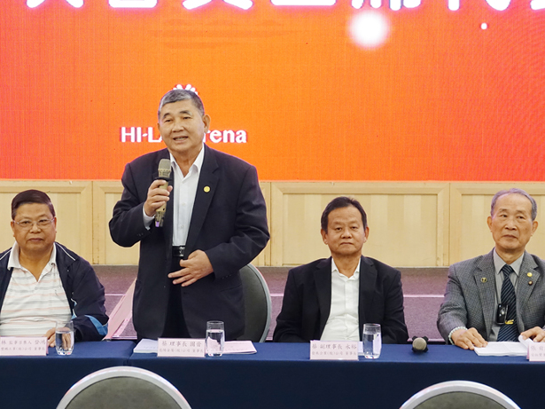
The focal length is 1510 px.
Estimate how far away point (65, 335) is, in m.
5.368
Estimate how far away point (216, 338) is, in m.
5.357
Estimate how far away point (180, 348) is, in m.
5.347
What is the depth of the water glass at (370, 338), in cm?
534.3
